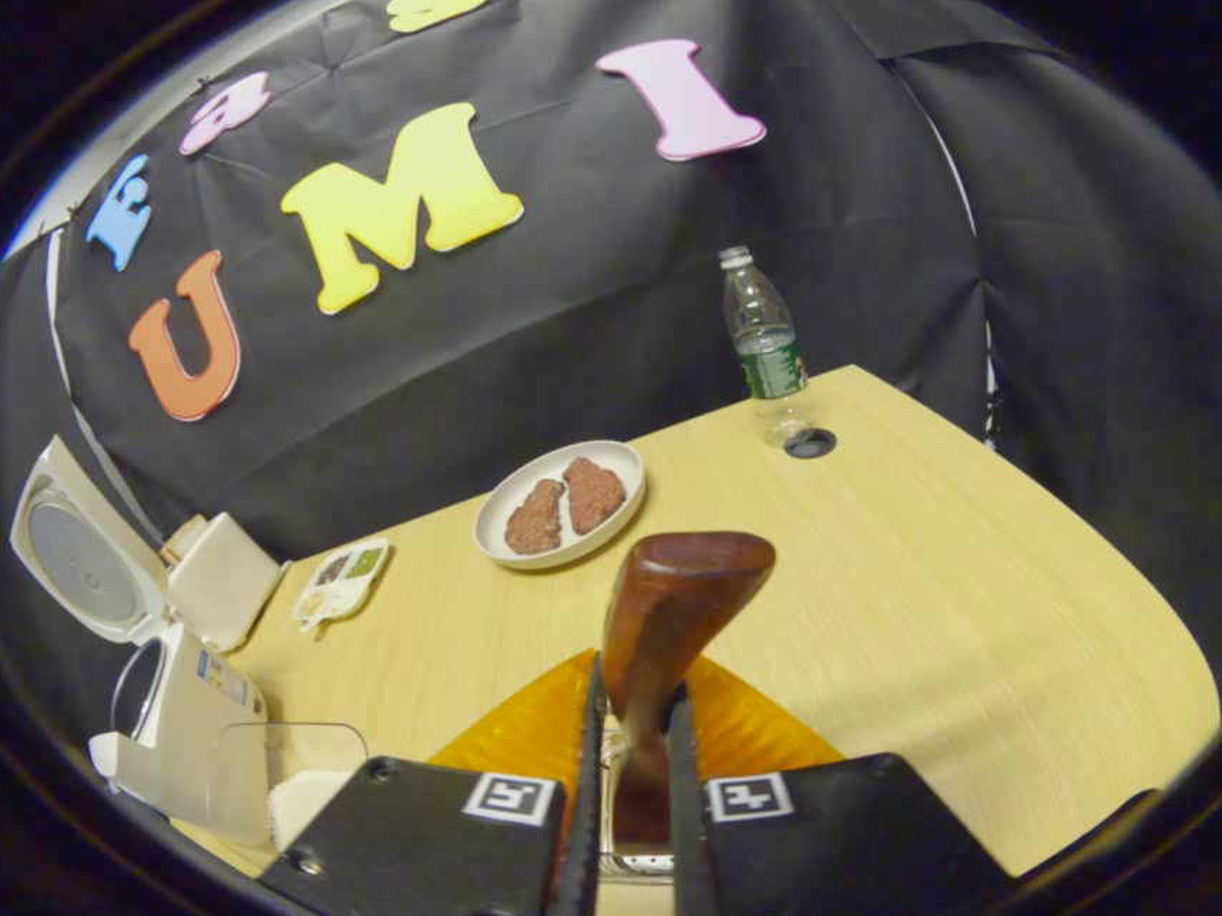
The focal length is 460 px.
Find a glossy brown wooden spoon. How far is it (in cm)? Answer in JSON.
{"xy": [688, 581], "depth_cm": 8.2}
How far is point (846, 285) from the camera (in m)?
0.60
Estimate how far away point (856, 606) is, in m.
0.25
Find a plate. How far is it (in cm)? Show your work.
Location: (606, 453)
Edges: (478, 548), (643, 465)
Apparent size = sqrt((643 - 478)^2 + (548 - 465)^2) = 185 px
Physical size: about 19.6 cm
Distance from the camera = focal length * physical size / apparent size = 460 * 19.6 / 185 = 48.7 cm
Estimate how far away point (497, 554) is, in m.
0.43
